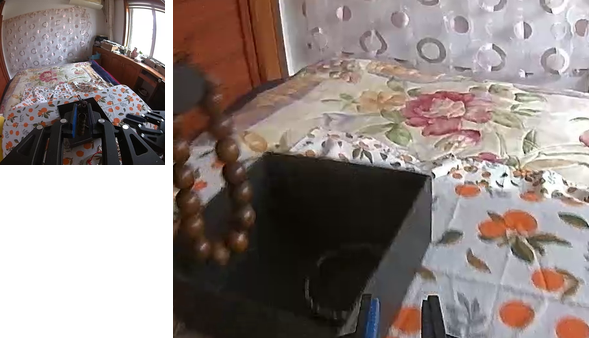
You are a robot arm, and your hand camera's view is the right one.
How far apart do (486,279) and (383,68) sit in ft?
4.172

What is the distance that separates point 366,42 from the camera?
2.182 m

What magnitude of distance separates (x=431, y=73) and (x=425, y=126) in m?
0.415

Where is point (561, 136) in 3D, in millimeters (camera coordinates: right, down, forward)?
(466, -94, 966)

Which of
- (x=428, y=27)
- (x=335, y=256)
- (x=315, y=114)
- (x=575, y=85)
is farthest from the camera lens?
(x=428, y=27)

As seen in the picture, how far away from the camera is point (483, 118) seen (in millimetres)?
1077

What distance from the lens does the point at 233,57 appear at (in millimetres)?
1255

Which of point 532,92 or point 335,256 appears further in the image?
point 532,92

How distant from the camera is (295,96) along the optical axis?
121.9cm

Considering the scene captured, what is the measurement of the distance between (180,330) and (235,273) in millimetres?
55

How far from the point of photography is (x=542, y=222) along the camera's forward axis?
27.9 cm

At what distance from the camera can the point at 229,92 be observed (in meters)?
1.266

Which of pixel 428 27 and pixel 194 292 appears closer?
pixel 194 292

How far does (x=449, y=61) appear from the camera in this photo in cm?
207.0

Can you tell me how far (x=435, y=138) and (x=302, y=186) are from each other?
75.3 centimetres

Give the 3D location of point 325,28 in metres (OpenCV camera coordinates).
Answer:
(-0.323, -0.818, 2.217)

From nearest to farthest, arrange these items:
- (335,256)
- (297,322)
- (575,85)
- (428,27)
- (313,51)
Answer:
(297,322), (335,256), (575,85), (428,27), (313,51)

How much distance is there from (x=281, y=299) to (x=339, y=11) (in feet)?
7.058

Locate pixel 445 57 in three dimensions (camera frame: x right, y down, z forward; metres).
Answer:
(0.337, -0.599, 2.071)

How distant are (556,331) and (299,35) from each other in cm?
235.3

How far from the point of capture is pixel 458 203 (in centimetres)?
30.9

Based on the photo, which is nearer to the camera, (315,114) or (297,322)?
(297,322)

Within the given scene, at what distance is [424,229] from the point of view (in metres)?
0.246
